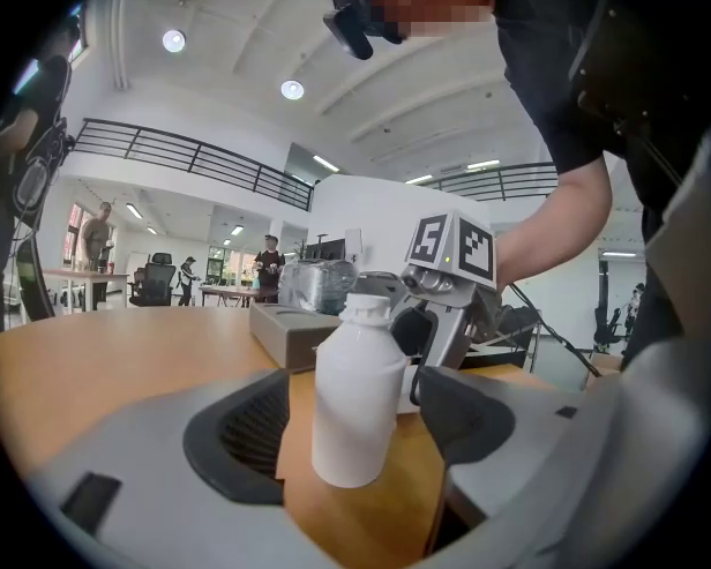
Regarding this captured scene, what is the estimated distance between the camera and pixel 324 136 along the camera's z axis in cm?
549.8

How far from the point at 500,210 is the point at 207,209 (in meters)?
7.94

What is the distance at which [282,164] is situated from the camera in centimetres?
483.1

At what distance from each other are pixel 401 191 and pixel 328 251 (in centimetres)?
204.9

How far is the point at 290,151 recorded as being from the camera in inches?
218.95

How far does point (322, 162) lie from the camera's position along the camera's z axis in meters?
6.18

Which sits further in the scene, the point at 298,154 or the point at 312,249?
the point at 298,154

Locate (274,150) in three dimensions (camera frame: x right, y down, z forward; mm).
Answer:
(-2664, -4363, 4528)

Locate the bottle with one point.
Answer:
(358, 394)

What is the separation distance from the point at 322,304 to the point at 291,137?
6473 millimetres

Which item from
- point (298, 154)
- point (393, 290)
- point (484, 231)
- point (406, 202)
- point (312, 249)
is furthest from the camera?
point (298, 154)

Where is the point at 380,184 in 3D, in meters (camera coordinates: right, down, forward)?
(0.568, -2.312, 3.641)

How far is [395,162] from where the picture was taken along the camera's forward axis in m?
7.18

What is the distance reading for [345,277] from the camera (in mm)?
1720

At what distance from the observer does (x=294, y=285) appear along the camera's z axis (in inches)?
67.15

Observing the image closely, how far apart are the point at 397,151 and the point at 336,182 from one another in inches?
160.12

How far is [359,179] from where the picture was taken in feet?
13.41

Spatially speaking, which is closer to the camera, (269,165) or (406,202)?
(406,202)
